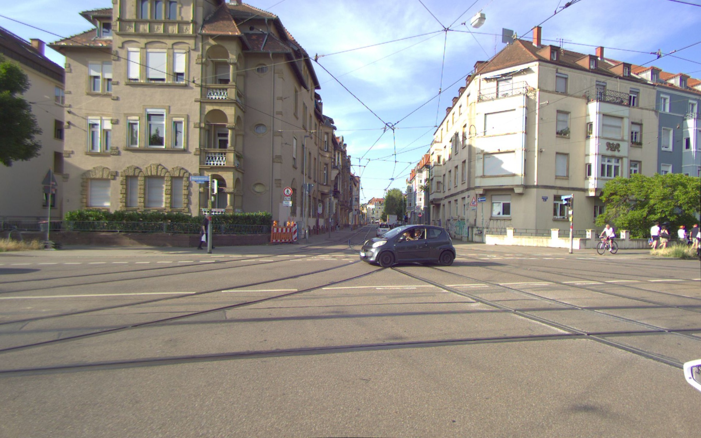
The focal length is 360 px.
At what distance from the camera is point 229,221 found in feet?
68.0

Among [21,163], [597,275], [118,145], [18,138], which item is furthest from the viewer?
[21,163]

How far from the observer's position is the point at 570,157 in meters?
30.3

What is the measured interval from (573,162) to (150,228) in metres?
31.8

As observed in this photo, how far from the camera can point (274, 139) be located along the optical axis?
967 inches

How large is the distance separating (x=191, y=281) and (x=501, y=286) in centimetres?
707

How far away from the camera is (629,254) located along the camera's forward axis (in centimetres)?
1950

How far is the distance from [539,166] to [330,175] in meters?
28.9

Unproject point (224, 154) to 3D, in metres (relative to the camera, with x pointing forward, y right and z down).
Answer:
(22.61, -8.08, -4.09)

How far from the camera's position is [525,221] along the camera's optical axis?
29.4 metres

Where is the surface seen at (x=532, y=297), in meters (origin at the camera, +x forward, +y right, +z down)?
(7.33, 3.65, 1.49)

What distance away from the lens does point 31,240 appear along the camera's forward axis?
1582 cm

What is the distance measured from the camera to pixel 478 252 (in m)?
17.7

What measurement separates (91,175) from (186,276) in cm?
2173

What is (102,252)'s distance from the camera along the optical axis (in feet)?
44.4

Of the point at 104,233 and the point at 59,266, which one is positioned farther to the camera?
the point at 104,233

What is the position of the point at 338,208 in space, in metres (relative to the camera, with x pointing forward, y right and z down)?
(68.53, -2.69, -2.35)

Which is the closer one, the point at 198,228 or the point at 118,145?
the point at 198,228

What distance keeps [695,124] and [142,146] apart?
47.4 meters

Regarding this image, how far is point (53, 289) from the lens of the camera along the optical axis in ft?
22.3

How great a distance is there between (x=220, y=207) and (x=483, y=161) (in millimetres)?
21441

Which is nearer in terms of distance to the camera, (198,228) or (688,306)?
(688,306)

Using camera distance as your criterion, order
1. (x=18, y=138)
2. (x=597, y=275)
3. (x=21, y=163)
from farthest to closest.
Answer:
(x=21, y=163) > (x=18, y=138) > (x=597, y=275)
